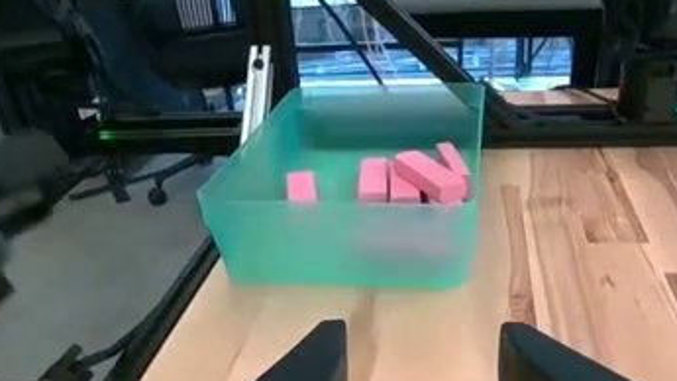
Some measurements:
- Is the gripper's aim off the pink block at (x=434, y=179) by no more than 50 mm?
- Nope.
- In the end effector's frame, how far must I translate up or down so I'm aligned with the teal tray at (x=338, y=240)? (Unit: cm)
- 9.1 cm down.
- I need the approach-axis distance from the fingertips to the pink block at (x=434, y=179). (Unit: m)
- 0.398 m.
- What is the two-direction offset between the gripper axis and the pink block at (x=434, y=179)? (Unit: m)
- 0.032 m right and 0.080 m down.
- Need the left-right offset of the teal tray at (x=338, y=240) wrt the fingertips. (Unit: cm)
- 3.8 cm left.
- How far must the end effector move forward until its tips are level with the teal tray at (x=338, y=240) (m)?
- 0.289 m.
